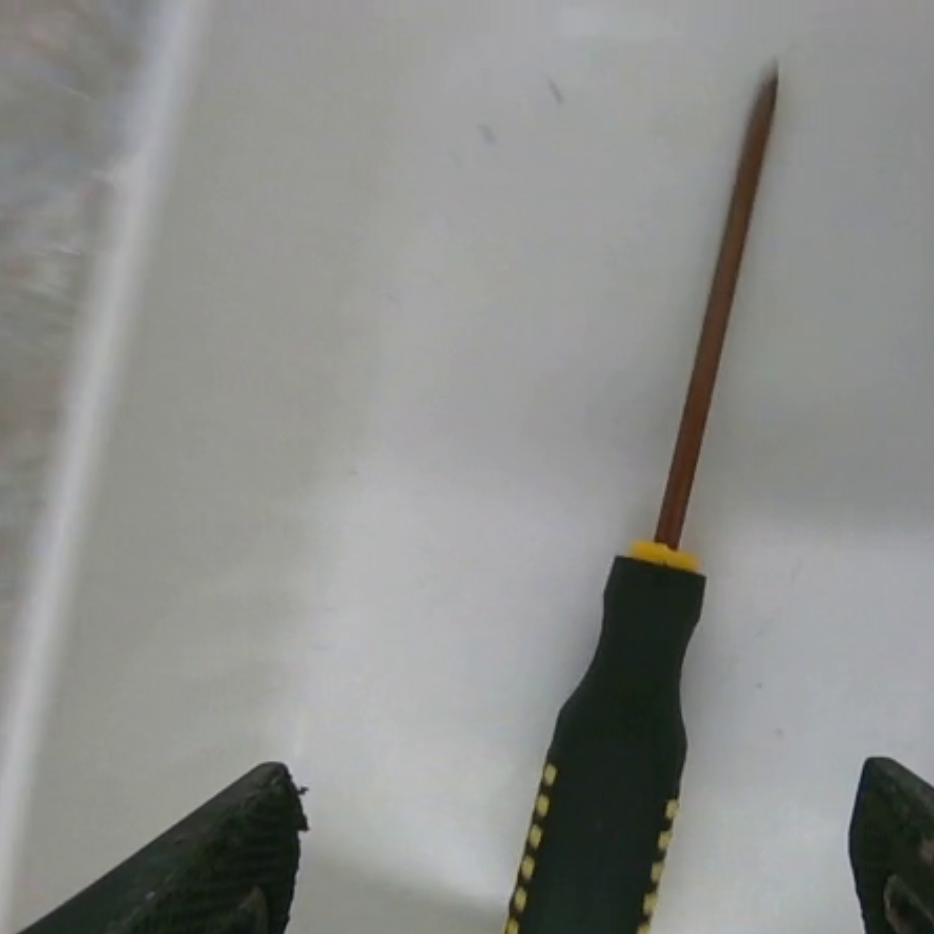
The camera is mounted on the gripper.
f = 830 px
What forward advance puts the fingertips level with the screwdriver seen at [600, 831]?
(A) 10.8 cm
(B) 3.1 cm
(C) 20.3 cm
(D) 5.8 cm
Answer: B
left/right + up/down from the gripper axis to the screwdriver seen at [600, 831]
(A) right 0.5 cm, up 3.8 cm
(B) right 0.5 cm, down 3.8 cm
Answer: B
